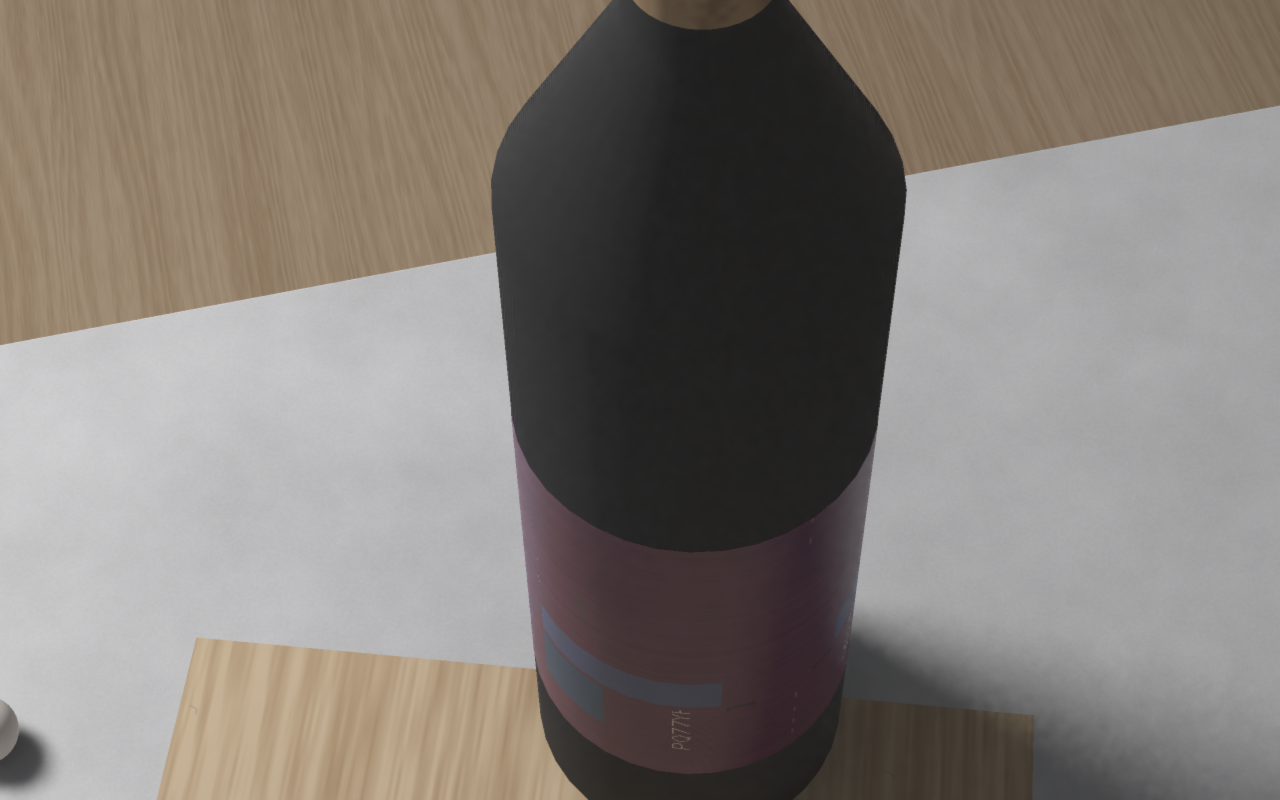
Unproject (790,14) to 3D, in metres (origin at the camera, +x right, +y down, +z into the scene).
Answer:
(0.029, -0.075, 0.458)

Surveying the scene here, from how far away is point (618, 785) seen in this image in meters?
0.650

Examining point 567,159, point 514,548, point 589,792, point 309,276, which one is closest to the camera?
point 567,159

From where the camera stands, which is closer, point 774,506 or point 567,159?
point 567,159

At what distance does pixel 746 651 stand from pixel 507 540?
158mm

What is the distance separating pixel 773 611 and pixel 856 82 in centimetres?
133.4

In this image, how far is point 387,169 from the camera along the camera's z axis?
181.4cm

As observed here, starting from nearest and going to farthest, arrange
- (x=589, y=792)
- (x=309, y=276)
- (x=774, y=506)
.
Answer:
(x=774, y=506), (x=589, y=792), (x=309, y=276)

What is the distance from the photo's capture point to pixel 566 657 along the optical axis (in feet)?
2.000

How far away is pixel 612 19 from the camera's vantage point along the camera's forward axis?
0.458m

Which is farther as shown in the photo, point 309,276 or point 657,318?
point 309,276

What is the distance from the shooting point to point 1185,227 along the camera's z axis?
2.588ft

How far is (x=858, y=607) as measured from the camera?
0.707 m

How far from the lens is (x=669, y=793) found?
2.111 feet

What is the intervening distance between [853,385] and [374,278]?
30.3 cm

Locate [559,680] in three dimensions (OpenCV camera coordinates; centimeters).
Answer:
(-2.1, 7.5, 62.6)

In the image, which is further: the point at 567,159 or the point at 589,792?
the point at 589,792

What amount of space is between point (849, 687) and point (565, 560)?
0.510 feet

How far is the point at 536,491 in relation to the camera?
1.824 ft

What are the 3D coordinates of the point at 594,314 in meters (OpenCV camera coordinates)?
(-0.009, -0.017, 0.476)

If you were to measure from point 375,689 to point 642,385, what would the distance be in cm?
23.7

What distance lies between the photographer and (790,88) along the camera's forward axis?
45.6 centimetres

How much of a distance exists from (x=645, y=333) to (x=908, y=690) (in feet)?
0.823
